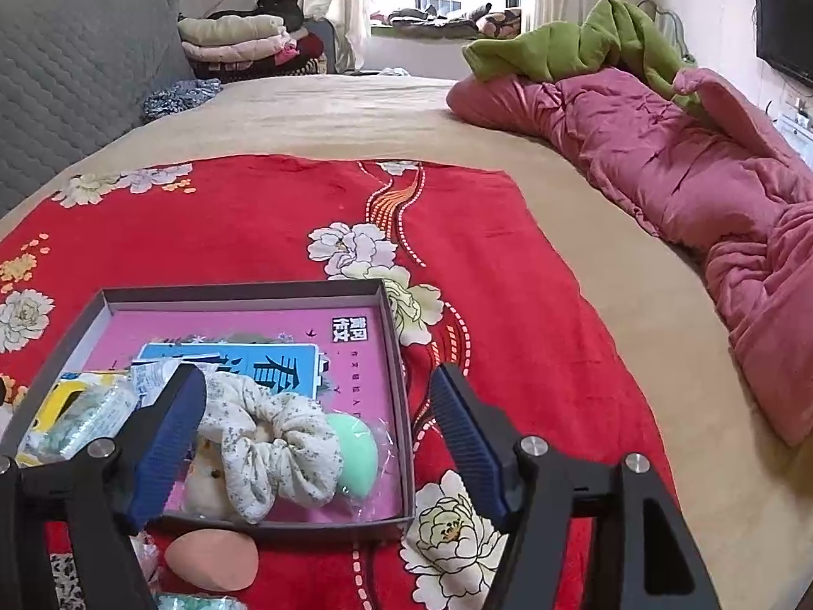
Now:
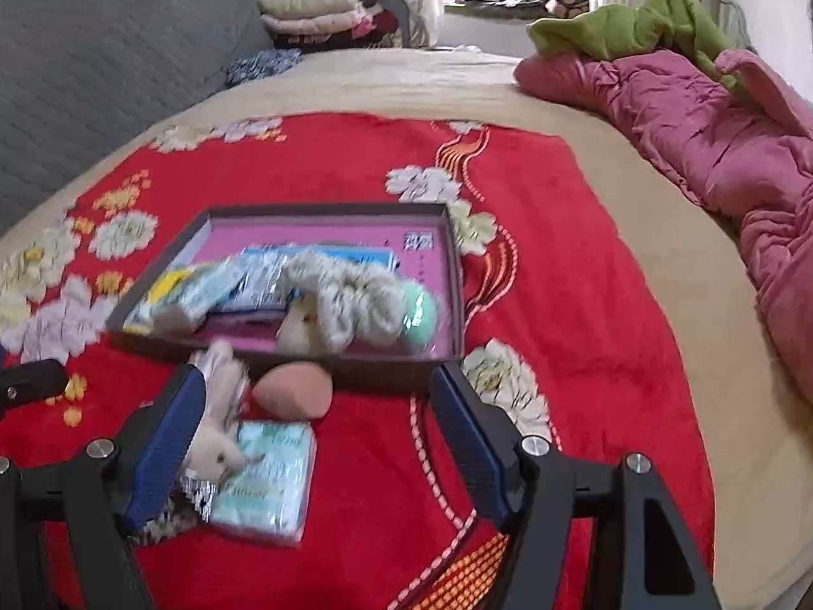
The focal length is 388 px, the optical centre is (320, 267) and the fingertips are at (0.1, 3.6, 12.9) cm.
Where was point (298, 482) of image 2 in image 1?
out of view
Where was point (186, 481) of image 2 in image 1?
out of view
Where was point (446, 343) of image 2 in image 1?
[391, 495]
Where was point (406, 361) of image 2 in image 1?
[342, 526]
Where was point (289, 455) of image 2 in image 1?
out of view
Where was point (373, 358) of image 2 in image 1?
[301, 525]
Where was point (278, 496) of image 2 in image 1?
out of view
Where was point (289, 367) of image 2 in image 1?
[202, 535]
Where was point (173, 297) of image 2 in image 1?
[62, 428]
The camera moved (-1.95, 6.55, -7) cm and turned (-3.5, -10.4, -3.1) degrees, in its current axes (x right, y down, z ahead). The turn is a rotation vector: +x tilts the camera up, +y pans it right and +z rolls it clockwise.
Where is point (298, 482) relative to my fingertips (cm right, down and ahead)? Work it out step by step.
Same point in image 1: out of view, so can't triangulate
Estimated depth ≈ 20.1 cm
Right of the camera ≈ -1.3 cm
Down from the camera ≈ 12.5 cm
From the fingertips = (right, down, depth) − fingertips = (-1.3, 12.5, 20.1) − (0.1, 3.6, 12.9) = (-1.4, 8.9, 7.2) cm
If I closed now, would that point be between the fingertips? no
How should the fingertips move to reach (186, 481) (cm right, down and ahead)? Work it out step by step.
Same point in image 1: out of view, so can't triangulate
Estimated depth ≈ 17.9 cm
Right of the camera ≈ -7.4 cm
Down from the camera ≈ 11.7 cm
From the fingertips = (right, down, depth) − fingertips = (-7.4, 11.7, 17.9) − (0.1, 3.6, 12.9) = (-7.5, 8.1, 5.0) cm
If I closed now, would that point be between the fingertips? no
